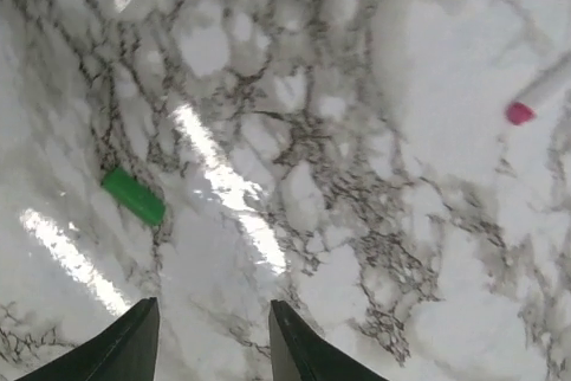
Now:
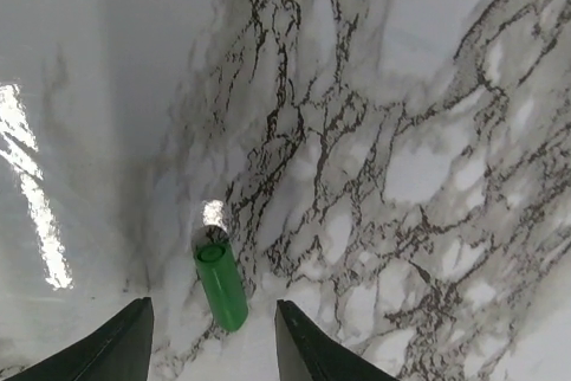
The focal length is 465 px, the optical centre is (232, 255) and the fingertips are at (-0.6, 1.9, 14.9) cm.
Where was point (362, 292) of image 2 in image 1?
[240, 151]
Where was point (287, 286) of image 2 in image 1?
[183, 176]
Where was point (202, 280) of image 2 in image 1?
[122, 203]
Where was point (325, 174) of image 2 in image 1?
[144, 84]
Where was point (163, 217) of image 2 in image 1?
[65, 170]
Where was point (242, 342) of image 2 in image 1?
[185, 235]
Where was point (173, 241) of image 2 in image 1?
[83, 184]
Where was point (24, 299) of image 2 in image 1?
[23, 276]
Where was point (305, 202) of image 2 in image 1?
[147, 110]
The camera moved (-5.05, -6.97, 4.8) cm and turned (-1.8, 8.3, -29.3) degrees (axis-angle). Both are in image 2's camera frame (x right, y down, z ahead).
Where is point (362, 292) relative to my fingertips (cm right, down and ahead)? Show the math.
Same point in image 1: (240, 151)
Lens distortion: small
With the camera's turn undone = (240, 151) rotated by (1.8, -8.3, 29.3) degrees = (229, 137)
Disparity in y = 137 − 292 = -155 px
Pixels from centre = 137 − 255 = -118 px
Depth = (focal length × move down − pixels from centre × move ahead) ÷ disparity = (465 × (-6.97) − (-118) × 4.8) ÷ (-155) = (-3241.05 − (-566.4)) ÷ (-155) = -2674.65 ÷ (-155) = 17.3 cm
Right of the camera = (x − centre x) × depth ÷ focal length = (362 − 232) × 17.3 ÷ 465 = 4.8 cm
Down from the camera = (y − centre y) × depth ÷ focal length = (292 − 255) × 17.3 ÷ 465 = 1.4 cm
Offset = (right, down, depth) − fingertips = (4.8, 1.4, 17.3) − (-0.6, 1.9, 14.9) = (5.4, -0.5, 2.4) cm
Would the fingertips close on that exact spot? no
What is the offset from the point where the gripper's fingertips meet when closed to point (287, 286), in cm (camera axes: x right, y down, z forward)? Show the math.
Same point in image 1: (183, 176)
Lens distortion: small
With the camera's turn undone = (183, 176) rotated by (1.8, -8.3, 29.3) degrees = (166, 128)
Disparity in y = 128 − 286 = -158 px
Pixels from centre = 128 − 255 = -127 px
Depth = (focal length × move down − pixels from centre × move ahead) ÷ disparity = (465 × (-6.97) − (-127) × 4.8) ÷ (-158) = (-3241.05 − (-609.6)) ÷ (-158) = -2631.45 ÷ (-158) = 16.7 cm
Right of the camera = (x − centre x) × depth ÷ focal length = (287 − 232) × 16.7 ÷ 465 = 2.0 cm
Down from the camera = (y − centre y) × depth ÷ focal length = (286 − 255) × 16.7 ÷ 465 = 1.1 cm
Offset = (right, down, depth) − fingertips = (2.0, 1.1, 16.7) − (-0.6, 1.9, 14.9) = (2.6, -0.8, 1.8) cm
Would the fingertips close on that exact spot? no
